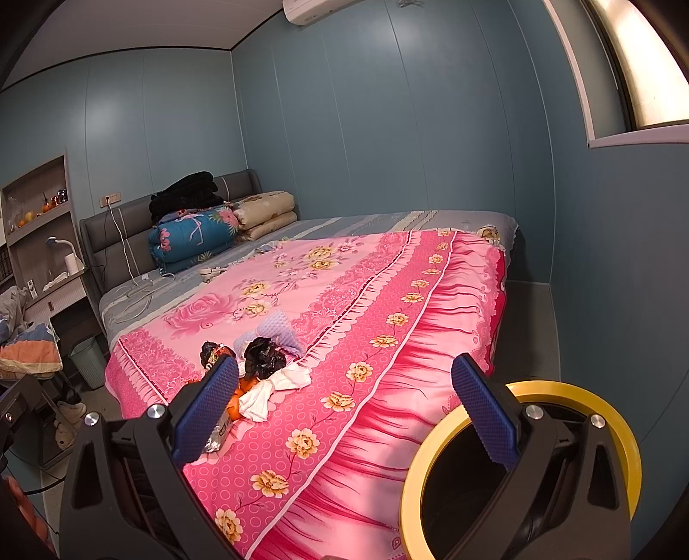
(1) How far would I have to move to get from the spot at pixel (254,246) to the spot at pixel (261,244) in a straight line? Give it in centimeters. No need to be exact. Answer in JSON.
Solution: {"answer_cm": 6}
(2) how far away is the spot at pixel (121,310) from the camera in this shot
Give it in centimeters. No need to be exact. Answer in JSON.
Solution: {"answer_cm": 105}
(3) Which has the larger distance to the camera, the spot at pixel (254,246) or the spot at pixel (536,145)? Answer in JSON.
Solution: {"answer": "spot at pixel (254,246)"}
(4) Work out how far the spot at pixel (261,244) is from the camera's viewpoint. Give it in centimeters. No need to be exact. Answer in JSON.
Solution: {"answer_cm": 179}
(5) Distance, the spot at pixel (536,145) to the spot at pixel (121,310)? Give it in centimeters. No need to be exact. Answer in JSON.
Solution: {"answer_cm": 254}
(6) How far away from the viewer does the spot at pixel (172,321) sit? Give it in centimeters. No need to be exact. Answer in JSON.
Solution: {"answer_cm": 81}
